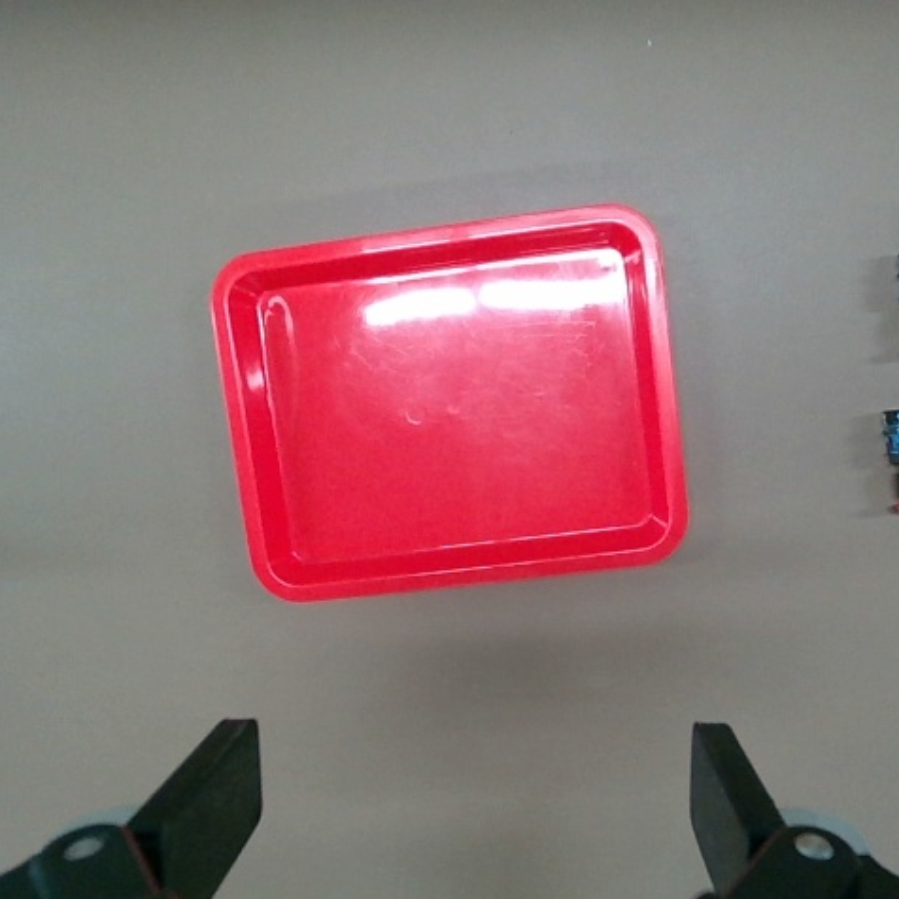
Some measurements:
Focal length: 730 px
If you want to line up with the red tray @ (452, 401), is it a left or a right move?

left

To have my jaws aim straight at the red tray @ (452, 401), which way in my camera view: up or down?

up

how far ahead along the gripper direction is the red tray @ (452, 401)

around 41.1 cm

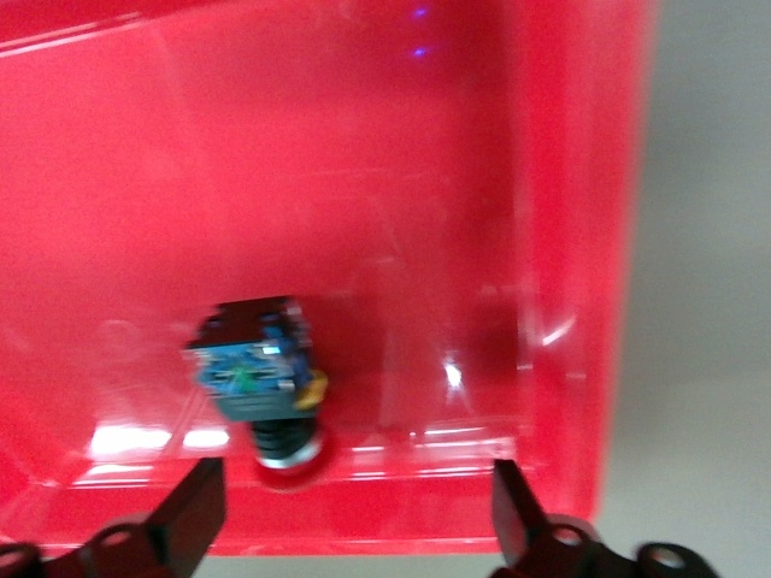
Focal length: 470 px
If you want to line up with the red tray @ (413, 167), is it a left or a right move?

right

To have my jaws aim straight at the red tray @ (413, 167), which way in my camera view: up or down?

up

